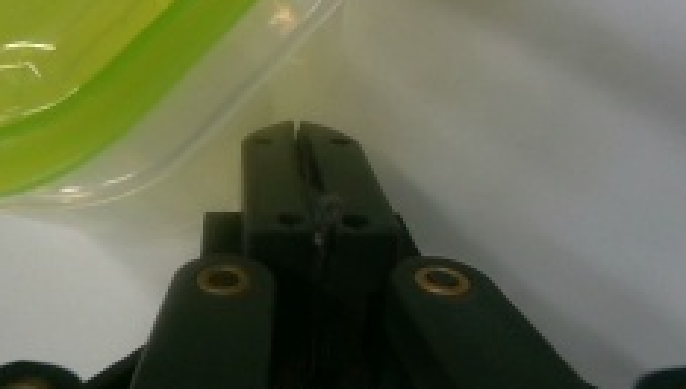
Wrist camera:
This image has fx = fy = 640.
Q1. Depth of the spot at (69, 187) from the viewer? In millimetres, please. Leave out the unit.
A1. 113

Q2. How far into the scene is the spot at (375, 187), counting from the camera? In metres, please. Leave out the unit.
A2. 0.087

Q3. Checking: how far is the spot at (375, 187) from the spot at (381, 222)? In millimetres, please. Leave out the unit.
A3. 9

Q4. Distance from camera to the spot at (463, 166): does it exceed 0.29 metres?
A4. no

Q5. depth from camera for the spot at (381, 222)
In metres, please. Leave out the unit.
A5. 0.079

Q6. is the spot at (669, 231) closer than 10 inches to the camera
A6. yes

